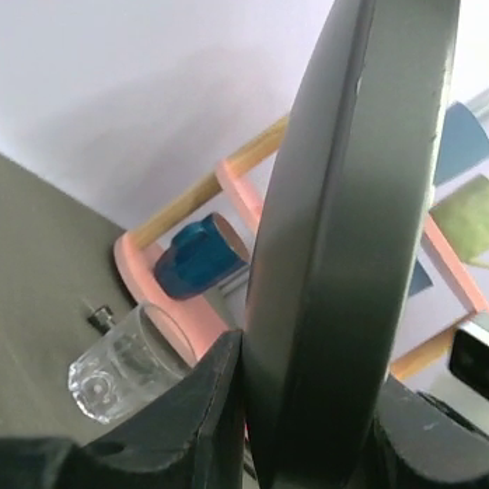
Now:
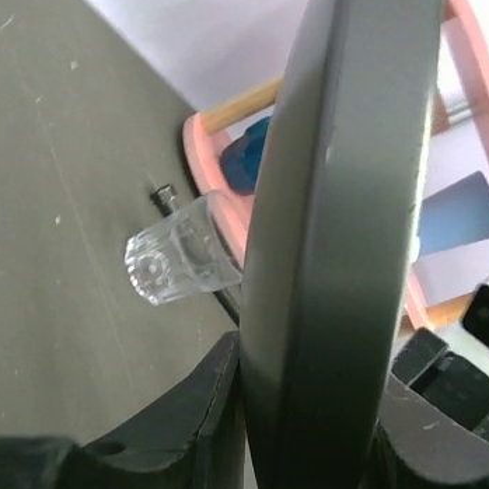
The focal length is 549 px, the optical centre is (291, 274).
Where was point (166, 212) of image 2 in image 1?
[104, 330]
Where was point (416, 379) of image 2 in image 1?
hidden
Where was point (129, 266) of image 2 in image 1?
[74, 392]
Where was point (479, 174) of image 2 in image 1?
hidden
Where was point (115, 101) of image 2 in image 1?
[41, 239]
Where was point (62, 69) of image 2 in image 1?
out of view
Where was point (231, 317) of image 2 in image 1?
hidden
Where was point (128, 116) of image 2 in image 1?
[56, 250]
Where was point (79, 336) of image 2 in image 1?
hidden
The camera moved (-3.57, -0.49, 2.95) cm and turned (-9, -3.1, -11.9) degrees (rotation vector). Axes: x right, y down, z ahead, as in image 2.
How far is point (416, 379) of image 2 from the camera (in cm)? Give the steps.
Same point in image 1: hidden, so can't triangulate
Depth ≈ 32.9 cm
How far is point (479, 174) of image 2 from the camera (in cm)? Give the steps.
Same point in image 1: hidden, so can't triangulate
Depth ≈ 67.7 cm
